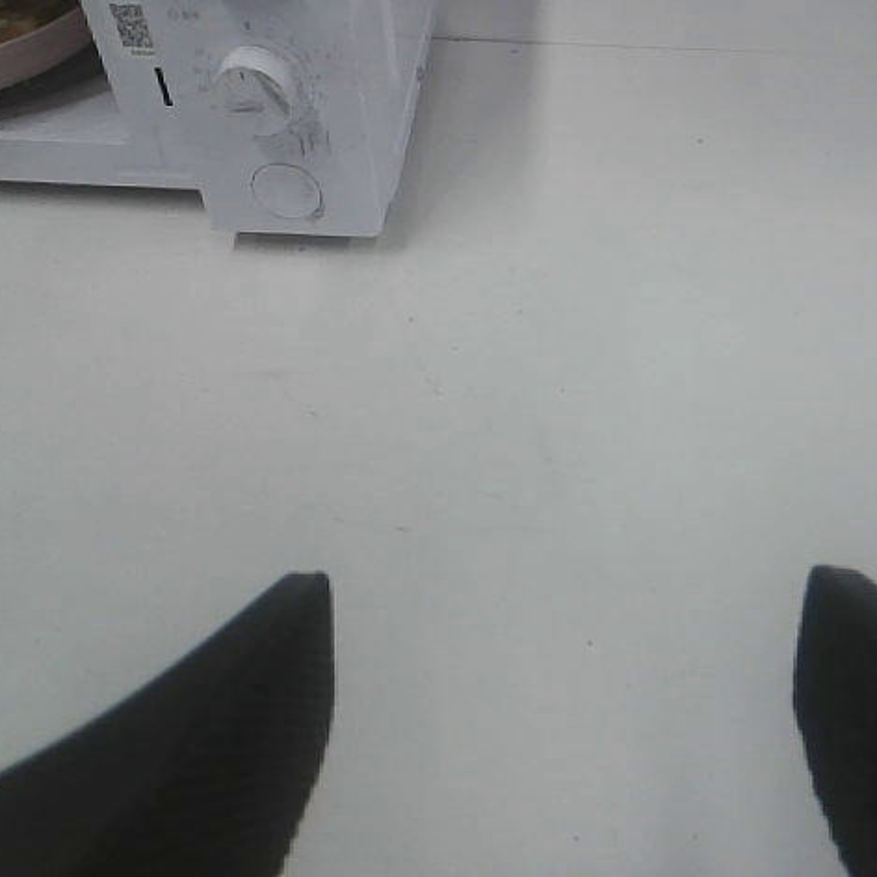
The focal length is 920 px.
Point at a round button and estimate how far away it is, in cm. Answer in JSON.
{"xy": [288, 190], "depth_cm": 49.1}
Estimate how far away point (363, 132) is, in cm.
46.5
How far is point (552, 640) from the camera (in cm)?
38.2
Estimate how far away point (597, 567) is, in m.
0.404
